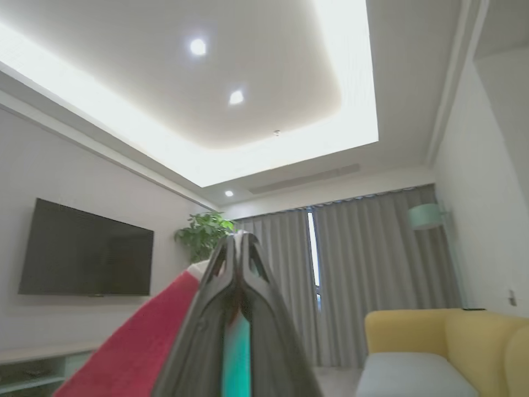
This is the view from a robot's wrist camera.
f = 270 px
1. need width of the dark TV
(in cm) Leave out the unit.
69
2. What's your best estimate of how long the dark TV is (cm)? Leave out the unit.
113
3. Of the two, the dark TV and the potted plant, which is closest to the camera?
dark TV
